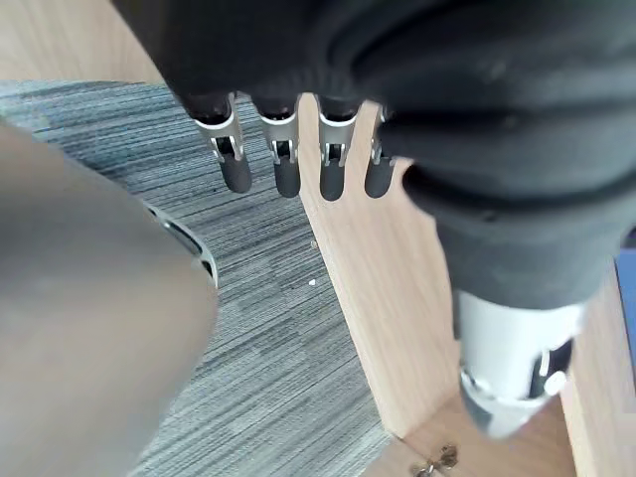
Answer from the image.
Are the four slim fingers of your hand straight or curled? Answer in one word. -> Straight
please estimate depth for the pale wooden board at (371, 289) -> 26.6 in.
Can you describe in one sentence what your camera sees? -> A black and silver robotic hand with several fingers is held above pale wooden surfaces and a grey streaked carpet, with a blurry beige shape close to the camera on the left.
The spot at (593, 38) to the pale wooden board at (371, 289), how far? -> 25.9 in.
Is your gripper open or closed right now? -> Open, with fingers extended
Where along the depth axis is the spot at (190, 401), counting from the camera? -> 21.9 in.
Next: the spot at (417, 438) or the spot at (89, 383), which is closer to the camera? -> The spot at (89, 383).
